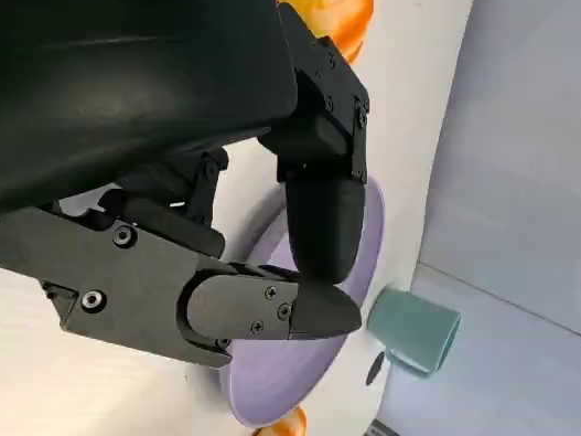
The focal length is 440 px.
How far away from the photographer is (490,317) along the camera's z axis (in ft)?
1.87

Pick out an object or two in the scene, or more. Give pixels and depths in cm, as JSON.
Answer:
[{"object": "plate", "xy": [277, 395], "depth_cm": 34.5}]

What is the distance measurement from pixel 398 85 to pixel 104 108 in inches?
14.11

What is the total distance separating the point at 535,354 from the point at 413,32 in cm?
43.5

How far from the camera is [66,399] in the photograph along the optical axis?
198 mm

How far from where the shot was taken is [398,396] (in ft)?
2.34

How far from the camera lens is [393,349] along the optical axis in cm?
50.2

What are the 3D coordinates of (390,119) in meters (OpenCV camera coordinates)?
(0.090, -0.088, 0.389)

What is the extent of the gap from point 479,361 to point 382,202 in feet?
1.26

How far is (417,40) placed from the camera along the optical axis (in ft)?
1.25

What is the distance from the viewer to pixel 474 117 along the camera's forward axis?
0.49 m

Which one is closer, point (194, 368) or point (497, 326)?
point (194, 368)

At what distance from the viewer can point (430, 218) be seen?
0.57 metres

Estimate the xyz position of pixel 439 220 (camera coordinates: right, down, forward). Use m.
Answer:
(0.195, 0.003, 0.565)

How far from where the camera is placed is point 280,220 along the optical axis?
0.27 metres

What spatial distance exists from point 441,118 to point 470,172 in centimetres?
7.5

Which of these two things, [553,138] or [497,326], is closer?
[553,138]

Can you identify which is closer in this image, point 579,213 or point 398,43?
point 398,43
